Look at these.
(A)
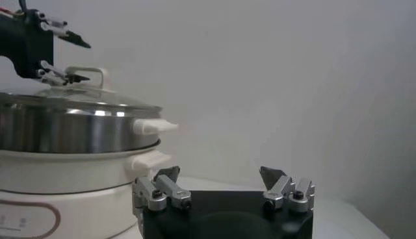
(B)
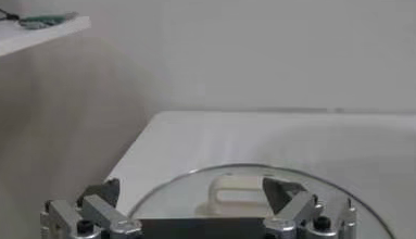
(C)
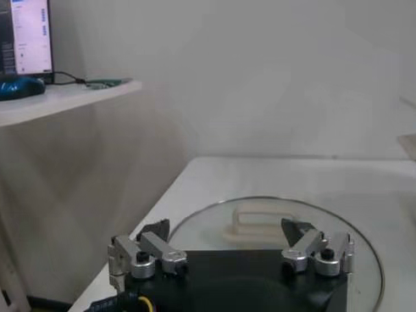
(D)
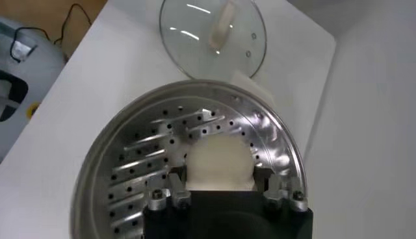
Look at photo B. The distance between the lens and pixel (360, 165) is fifty-two centimetres.
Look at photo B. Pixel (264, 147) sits fifty-eight centimetres from the camera.
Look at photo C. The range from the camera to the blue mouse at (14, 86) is forty-three centimetres.
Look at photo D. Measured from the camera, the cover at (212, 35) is forty-nine centimetres away.
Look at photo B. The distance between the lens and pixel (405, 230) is forty centimetres.
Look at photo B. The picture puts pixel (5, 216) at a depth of ninety-seven centimetres.
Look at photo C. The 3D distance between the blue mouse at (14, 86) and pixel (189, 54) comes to thirty-eight centimetres.
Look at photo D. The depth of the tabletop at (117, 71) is forty-five centimetres.
